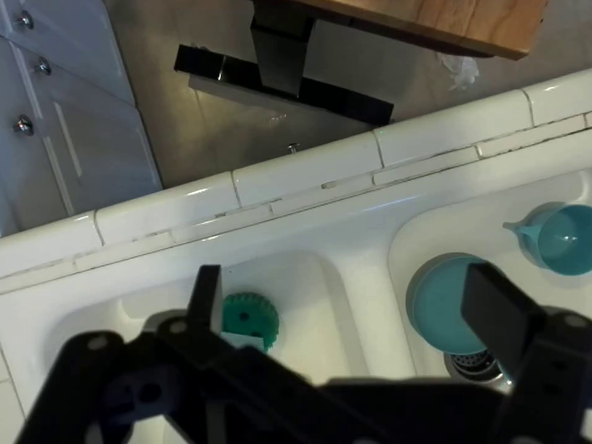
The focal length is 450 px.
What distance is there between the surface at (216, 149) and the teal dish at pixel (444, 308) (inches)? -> About 34.9 inches, straight-line.
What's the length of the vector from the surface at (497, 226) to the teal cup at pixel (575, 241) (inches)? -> The distance is about 4.1 inches.
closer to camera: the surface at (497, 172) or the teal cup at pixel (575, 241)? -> The surface at (497, 172) is nearer.
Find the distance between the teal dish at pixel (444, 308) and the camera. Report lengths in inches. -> I'd say 27.1 inches.
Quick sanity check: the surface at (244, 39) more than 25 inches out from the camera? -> yes
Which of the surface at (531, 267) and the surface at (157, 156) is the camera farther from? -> The surface at (157, 156), it's more distant.
